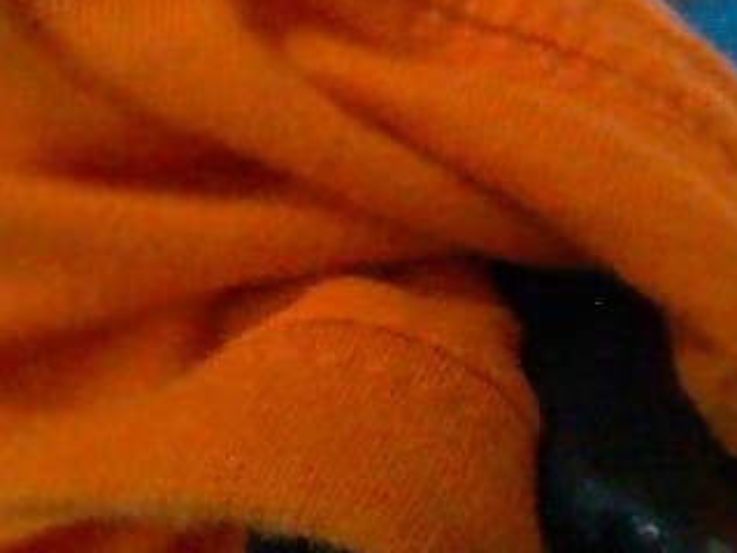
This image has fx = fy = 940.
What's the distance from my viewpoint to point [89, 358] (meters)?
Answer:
Around 0.078 m.
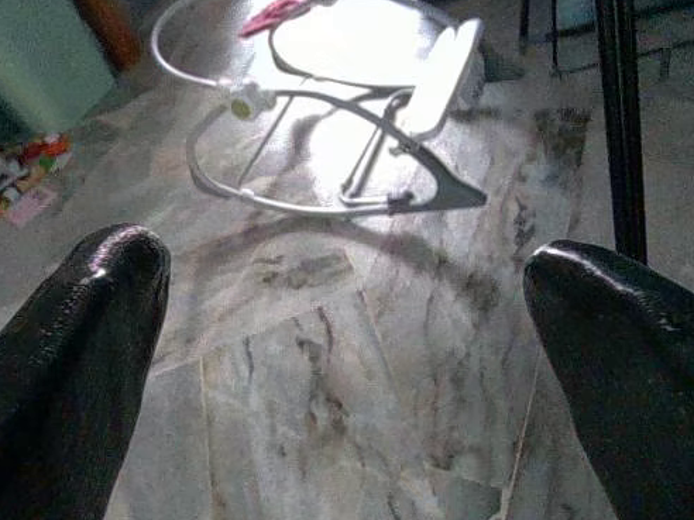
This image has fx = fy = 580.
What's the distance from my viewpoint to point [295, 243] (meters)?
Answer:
Around 1.119 m.
